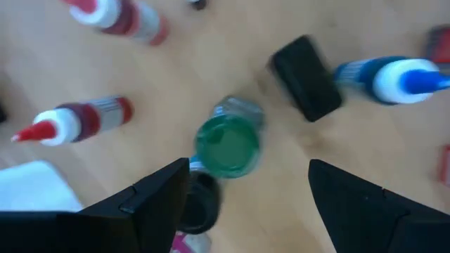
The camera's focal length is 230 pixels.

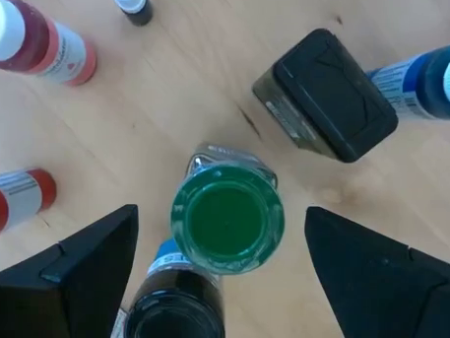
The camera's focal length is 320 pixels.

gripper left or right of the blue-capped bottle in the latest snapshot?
left
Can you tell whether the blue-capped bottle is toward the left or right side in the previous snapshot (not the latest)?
right
